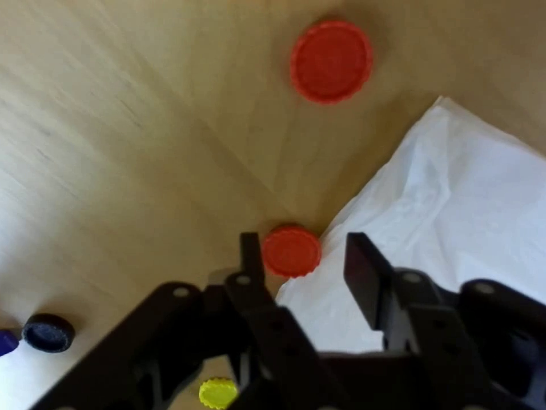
(1) Measuring in pixels up from the bottom edge of the photo, is the red disc at pixel column 292, row 252 at a lesser height than the yellow disc at pixel column 217, row 394?
Solution: no
(2) If I tell someone standing where the camera is to look right of the black disc at pixel column 48, row 333 to find the yellow disc at pixel column 217, row 394, is that correct advice?
Solution: yes
(3) If you spun the picture half a turn, which of the yellow disc at pixel column 217, row 394 or the red disc at pixel column 292, row 252 would sit higher in the frame?
Solution: the yellow disc
(4) Suppose the yellow disc at pixel column 217, row 394 is moved to where the black disc at pixel column 48, row 333 now sits. Which way does it go in the image, right or left?
Solution: left
